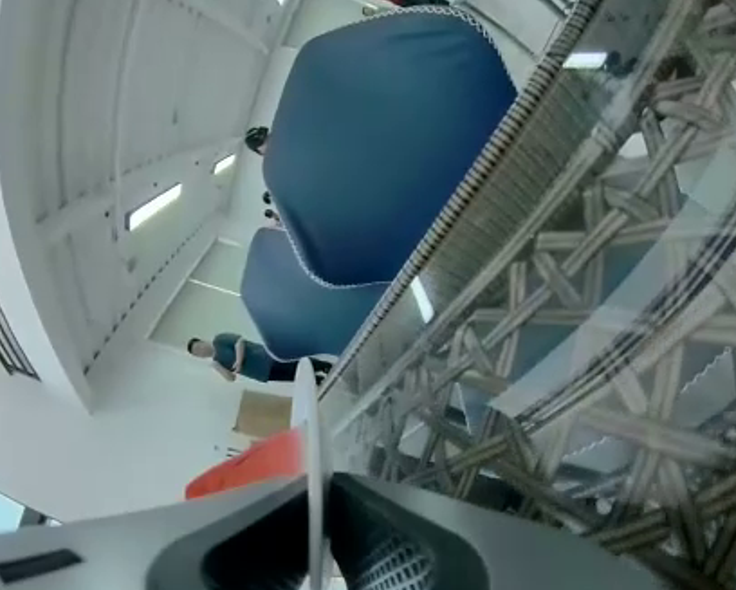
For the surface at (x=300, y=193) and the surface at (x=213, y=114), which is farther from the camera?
The surface at (x=213, y=114).

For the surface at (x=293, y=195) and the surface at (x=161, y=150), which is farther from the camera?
The surface at (x=161, y=150).

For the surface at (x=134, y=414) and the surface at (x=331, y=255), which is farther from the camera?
The surface at (x=134, y=414).

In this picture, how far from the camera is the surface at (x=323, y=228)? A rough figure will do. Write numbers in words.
Forty-seven centimetres.

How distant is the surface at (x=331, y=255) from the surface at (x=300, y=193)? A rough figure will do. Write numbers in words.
Twelve centimetres.

